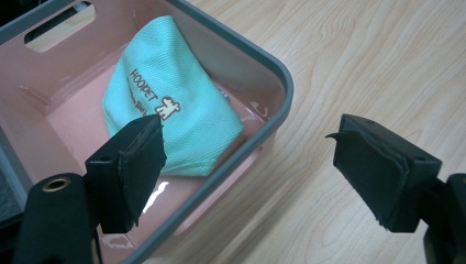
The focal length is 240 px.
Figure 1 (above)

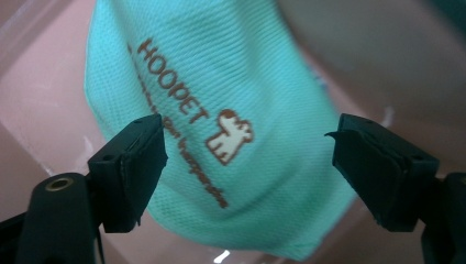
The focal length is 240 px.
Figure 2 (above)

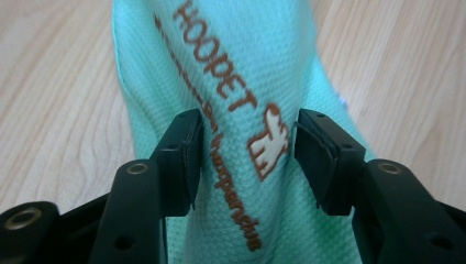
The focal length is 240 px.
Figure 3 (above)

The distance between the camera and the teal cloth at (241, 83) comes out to 8 centimetres.
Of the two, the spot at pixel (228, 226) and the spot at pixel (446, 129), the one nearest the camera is the spot at pixel (228, 226).
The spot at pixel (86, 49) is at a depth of 13 centimetres.
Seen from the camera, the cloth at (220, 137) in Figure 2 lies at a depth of 11 centimetres.
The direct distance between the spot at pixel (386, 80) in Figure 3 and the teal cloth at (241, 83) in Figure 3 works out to 10 centimetres.
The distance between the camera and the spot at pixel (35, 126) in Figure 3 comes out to 12 centimetres.
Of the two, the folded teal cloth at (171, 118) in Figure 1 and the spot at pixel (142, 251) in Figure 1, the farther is the folded teal cloth at (171, 118) in Figure 1.
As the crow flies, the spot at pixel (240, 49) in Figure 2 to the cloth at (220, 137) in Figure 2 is 4 centimetres.
